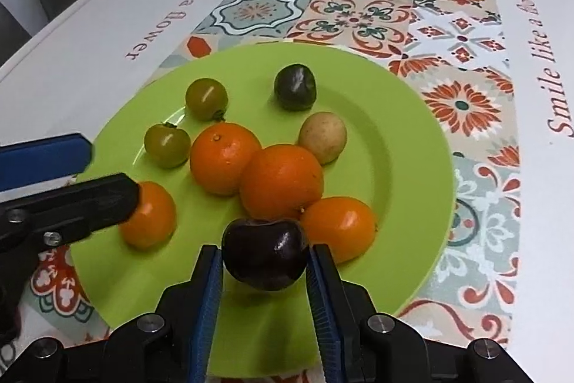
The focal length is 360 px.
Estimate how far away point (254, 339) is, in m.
0.138
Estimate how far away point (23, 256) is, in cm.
8.4
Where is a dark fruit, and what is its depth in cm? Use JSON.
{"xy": [267, 255], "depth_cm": 11.1}
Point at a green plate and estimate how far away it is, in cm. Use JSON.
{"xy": [394, 164], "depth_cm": 18.4}
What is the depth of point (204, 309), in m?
0.087
